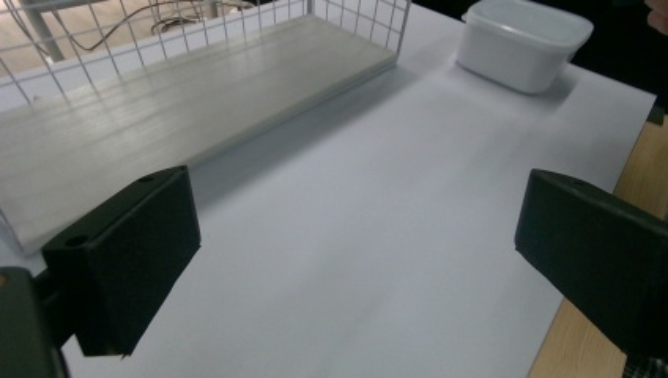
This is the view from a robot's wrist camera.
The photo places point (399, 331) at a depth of twenty centimetres.
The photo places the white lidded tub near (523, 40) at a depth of thirty-six centimetres.
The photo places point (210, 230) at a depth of twenty-four centimetres.
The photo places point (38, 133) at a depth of twenty-seven centimetres.
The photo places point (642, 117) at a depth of thirty-eight centimetres.
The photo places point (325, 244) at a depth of twenty-four centimetres.
